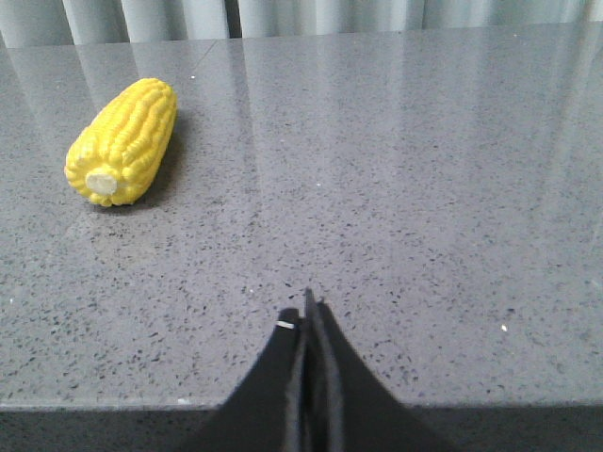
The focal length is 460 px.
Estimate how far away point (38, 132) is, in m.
0.41
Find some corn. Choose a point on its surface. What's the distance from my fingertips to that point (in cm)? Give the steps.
Where the fingertips would meet: at (310, 342), depth ~ 11.7 cm
Corn: at (114, 159), depth ~ 26.7 cm
Forward = object depth - fingertip depth = 26.7 - 11.7 = 15.0 cm
Right of the fingertips ~ -10.8 cm
Down from the fingertips ~ -6.4 cm
Straight-line distance = sqrt(forward**2 + right**2 + down**2) = sqrt(15.0**2 + (-10.8)**2 + (-6.4)**2) = 19.6 cm
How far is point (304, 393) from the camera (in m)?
0.09
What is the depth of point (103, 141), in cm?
27.2
